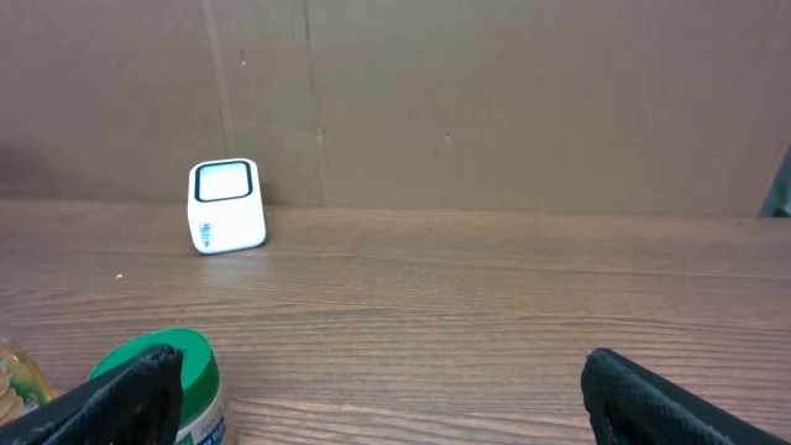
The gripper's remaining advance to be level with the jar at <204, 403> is 9cm.
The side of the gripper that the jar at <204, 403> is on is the left.
